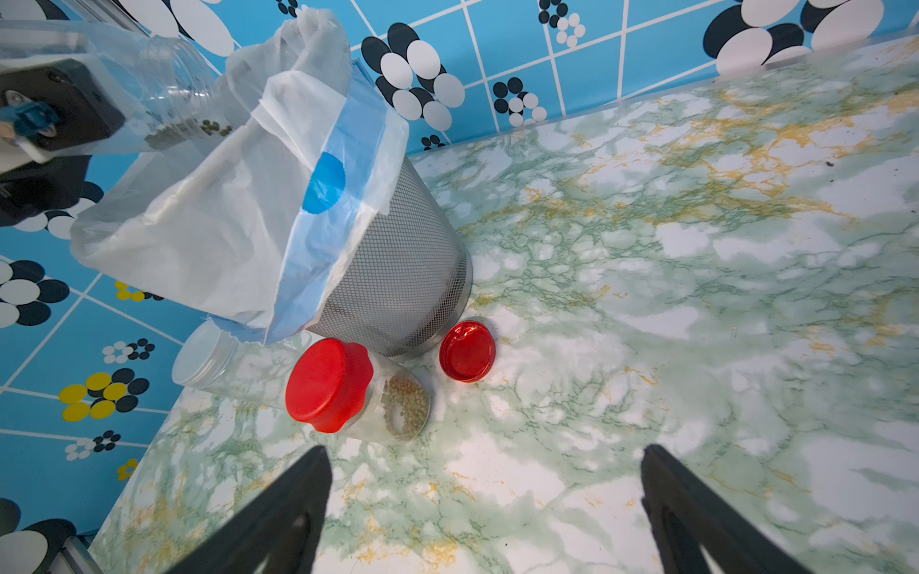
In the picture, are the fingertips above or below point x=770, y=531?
Above.
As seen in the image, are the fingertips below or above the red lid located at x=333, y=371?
Below.
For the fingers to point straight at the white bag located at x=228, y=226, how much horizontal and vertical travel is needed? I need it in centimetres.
Left 15.1 cm, up 3.0 cm.
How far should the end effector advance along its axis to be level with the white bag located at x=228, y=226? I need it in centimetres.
Approximately 12.0 cm.
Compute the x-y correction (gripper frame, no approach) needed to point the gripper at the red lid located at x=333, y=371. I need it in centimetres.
Left 11.9 cm, down 9.0 cm.
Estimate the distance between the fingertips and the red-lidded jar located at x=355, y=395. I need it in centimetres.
Approximately 19.9 cm.
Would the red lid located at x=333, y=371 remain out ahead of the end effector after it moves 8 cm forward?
Yes.
